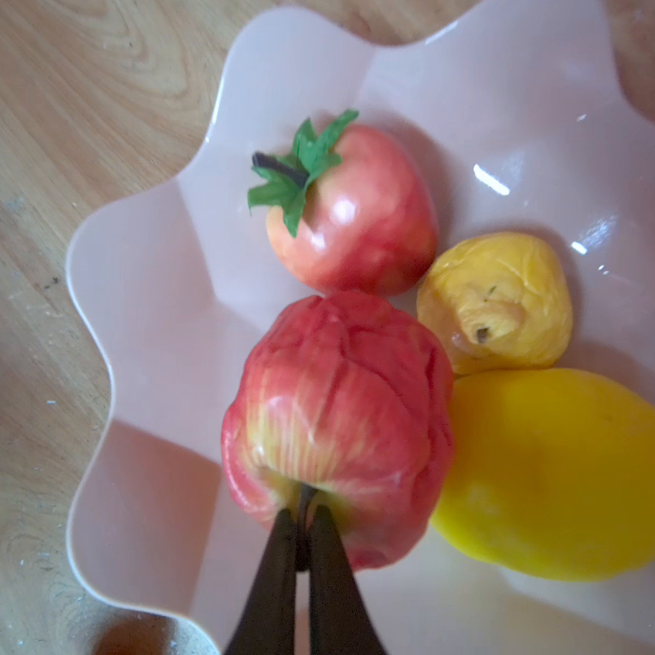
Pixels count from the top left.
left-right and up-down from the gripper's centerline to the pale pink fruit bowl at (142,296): left: 2.5 inches, then up: 1.2 inches
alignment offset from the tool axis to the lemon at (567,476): right: 3.1 inches, then up: 0.0 inches
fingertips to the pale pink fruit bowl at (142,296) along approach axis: 2.7 inches
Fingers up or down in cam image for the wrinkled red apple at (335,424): up
